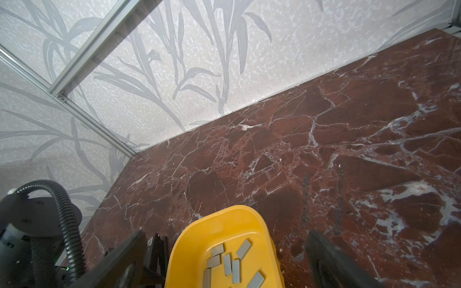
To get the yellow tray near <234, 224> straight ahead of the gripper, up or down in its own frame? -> down
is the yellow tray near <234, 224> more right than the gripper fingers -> Yes.
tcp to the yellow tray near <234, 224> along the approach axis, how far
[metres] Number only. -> 0.124
